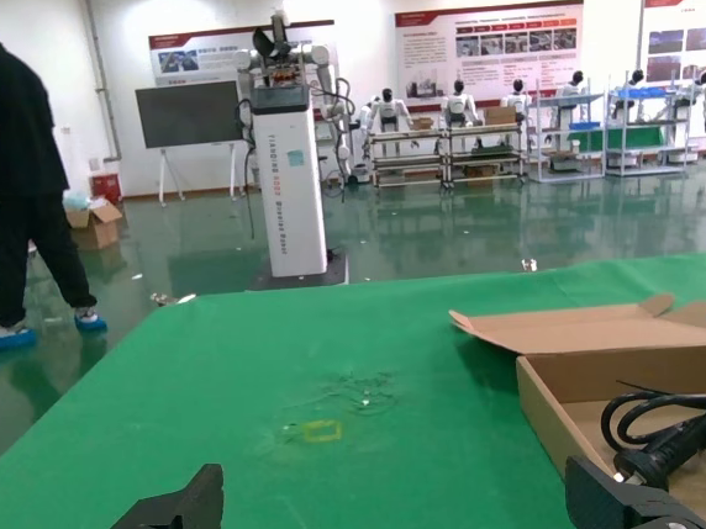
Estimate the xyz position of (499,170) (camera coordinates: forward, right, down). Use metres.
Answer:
(5.865, 1.777, -1.138)

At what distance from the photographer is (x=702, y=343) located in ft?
1.608

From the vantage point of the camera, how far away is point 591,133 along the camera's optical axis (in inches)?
223.35

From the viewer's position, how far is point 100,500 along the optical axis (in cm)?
43.3

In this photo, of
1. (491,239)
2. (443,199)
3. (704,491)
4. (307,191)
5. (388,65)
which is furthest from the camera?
(388,65)

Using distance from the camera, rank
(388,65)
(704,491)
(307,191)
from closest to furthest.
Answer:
(704,491) → (307,191) → (388,65)

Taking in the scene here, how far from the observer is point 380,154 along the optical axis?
19.186 feet

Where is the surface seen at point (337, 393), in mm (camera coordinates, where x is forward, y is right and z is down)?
(566, -18, 151)

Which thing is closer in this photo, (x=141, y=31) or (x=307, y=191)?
(x=307, y=191)

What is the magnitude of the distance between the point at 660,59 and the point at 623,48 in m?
0.483

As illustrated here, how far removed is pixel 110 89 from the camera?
6.421 metres

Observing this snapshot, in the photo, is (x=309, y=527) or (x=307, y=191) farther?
(x=307, y=191)

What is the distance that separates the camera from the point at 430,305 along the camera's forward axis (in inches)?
30.96

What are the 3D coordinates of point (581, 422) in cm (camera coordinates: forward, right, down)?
(46.8, 22.4, 15.4)

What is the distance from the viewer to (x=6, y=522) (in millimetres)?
417

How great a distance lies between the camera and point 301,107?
257.2cm

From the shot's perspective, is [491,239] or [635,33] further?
[635,33]

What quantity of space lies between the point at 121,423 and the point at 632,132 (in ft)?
20.711

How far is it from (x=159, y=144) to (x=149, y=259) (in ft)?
9.073

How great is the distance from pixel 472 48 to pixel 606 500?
6.857m

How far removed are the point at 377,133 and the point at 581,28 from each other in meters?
3.013

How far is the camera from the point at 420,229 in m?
4.154

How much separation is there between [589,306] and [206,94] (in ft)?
20.389
